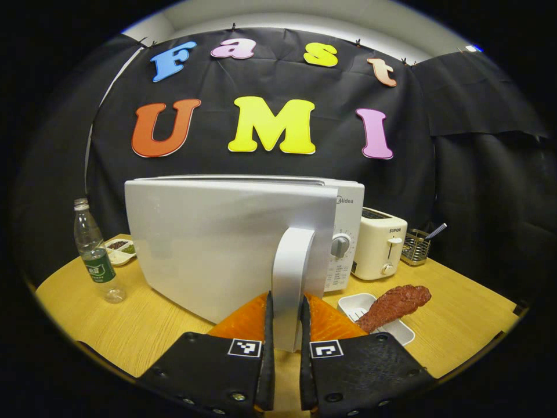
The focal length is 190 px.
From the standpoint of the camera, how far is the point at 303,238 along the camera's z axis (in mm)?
114

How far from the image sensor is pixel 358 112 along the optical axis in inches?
26.31

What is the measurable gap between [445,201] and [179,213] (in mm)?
1008

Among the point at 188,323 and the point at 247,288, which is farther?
the point at 188,323

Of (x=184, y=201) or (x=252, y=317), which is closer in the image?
(x=252, y=317)

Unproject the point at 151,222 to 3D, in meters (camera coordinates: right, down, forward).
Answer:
(-0.150, 0.017, 0.182)

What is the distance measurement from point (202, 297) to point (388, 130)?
0.940 m

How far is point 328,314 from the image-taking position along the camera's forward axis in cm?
9.3

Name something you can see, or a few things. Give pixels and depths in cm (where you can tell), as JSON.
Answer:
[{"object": "toaster", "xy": [381, 249], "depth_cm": 33.3}, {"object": "food", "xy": [394, 302]}, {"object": "little dish", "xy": [119, 250]}, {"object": "wire basket", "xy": [415, 246]}, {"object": "white tray", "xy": [355, 305], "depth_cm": 25.2}, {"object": "bottle", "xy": [92, 255]}]

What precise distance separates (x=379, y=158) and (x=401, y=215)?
1.069ft

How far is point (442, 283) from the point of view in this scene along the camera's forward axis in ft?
0.919

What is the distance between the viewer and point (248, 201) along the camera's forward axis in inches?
5.19

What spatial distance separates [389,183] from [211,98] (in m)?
0.892

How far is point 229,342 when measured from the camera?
0.205ft

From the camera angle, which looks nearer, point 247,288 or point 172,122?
point 247,288

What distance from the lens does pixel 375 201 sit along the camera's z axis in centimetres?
74.6

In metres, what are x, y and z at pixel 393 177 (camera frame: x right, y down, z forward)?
(0.534, -0.171, 0.735)

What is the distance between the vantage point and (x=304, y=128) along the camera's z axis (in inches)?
26.91
